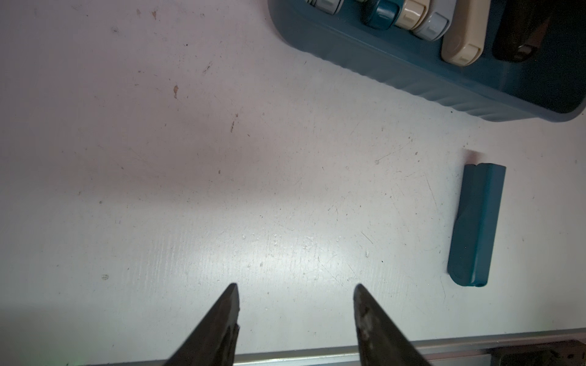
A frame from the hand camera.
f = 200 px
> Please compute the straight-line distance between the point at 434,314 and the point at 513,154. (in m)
Approximately 0.237 metres.
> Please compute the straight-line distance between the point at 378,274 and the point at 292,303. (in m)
Approximately 0.105 metres.
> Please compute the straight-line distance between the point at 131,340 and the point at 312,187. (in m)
Approximately 0.216 metres.
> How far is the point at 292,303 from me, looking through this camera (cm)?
Approximately 22.0 centimetres.
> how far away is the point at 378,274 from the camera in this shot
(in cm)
Approximately 24.4 centimetres.
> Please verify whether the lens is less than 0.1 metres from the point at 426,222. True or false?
False.
